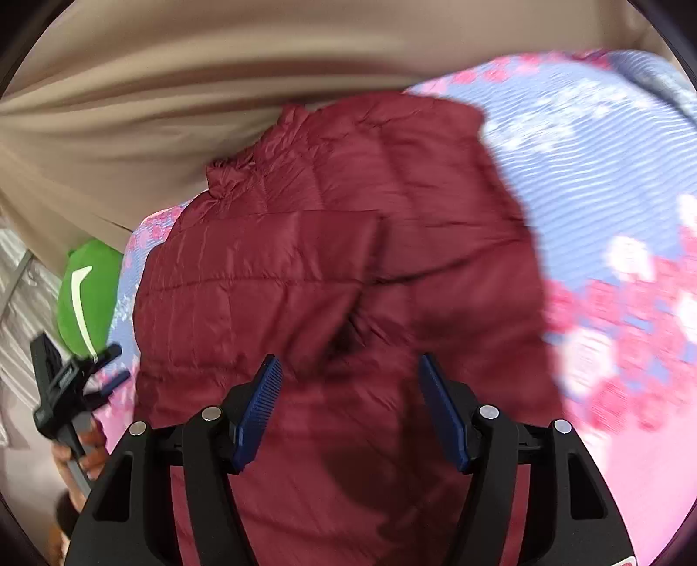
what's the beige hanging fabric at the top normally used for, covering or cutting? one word covering
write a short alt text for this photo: gripper over a partly folded maroon garment
For this image, determine the depth of the point at [573, 213]. Measure in inches. 5.3
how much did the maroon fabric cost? can't tell from the photo
